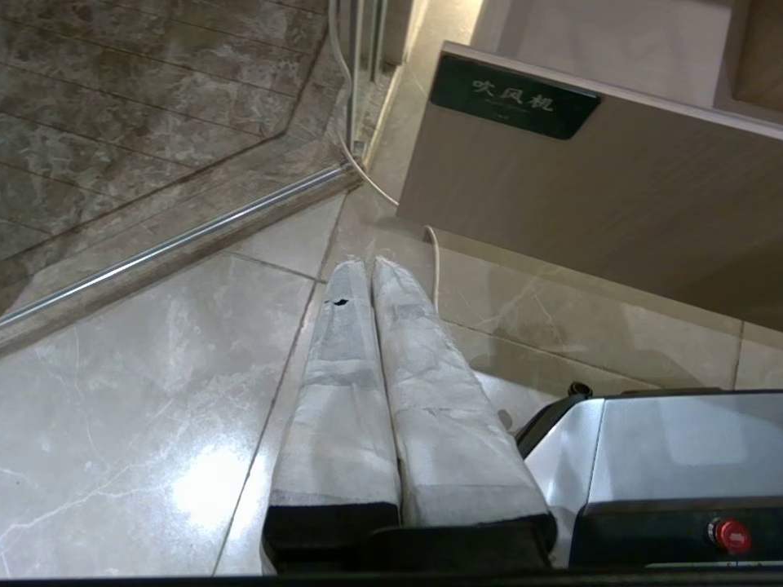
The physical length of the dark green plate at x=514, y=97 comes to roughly 9 centimetres.
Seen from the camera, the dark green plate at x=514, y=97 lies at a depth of 32 centimetres.
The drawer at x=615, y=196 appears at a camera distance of 38 centimetres.
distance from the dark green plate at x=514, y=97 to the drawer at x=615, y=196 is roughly 12 centimetres
